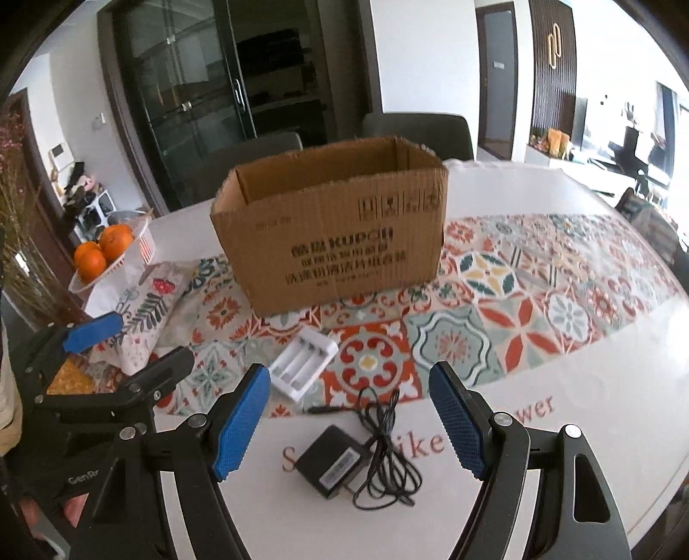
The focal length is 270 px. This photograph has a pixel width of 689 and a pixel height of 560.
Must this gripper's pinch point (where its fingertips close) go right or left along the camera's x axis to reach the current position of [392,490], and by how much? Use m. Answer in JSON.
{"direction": "right", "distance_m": 0.032}

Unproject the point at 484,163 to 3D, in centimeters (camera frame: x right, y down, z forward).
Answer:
(38.3, -37.4, 60.9)

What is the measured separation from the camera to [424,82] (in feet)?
3.395

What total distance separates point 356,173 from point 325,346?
0.240m

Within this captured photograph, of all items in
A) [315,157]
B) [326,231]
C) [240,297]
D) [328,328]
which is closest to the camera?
[326,231]

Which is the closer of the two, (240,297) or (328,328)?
(328,328)

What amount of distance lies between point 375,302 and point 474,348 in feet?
0.422

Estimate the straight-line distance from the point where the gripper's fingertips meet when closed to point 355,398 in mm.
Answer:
127

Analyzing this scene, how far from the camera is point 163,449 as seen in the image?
0.057m

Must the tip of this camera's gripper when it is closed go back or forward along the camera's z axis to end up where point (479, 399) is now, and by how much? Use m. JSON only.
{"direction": "back", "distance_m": 0.048}

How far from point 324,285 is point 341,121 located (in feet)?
4.992

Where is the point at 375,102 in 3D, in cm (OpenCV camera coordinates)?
(14.0, -101.9, 111.7)

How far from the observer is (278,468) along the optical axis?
0.653 ft

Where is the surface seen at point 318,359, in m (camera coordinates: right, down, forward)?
(-0.030, 0.064, 0.266)

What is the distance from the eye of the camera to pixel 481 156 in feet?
8.470

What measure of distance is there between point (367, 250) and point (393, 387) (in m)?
0.140

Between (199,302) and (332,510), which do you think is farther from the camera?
(199,302)

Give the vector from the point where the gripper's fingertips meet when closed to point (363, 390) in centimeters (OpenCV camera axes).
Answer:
(1.3, 5.3, 11.5)

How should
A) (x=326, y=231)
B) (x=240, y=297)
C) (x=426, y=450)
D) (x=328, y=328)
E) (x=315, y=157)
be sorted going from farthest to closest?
(x=240, y=297)
(x=315, y=157)
(x=328, y=328)
(x=326, y=231)
(x=426, y=450)

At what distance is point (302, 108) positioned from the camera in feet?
8.312

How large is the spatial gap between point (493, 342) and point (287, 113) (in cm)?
331.2

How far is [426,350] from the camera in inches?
10.48

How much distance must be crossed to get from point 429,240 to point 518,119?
2958 millimetres

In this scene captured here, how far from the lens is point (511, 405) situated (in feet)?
0.685

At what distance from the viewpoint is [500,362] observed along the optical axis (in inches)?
9.52

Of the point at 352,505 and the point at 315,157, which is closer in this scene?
the point at 352,505

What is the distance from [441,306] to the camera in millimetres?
302
